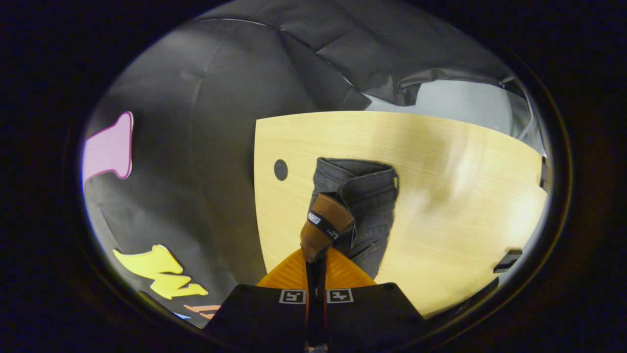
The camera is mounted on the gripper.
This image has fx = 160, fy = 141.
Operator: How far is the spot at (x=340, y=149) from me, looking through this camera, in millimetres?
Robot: 283 millimetres
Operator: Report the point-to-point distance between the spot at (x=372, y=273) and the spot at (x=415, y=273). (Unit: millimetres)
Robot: 94 millimetres
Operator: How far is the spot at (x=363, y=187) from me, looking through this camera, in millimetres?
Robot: 214 millimetres
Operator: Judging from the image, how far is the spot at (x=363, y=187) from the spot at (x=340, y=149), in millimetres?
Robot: 106 millimetres
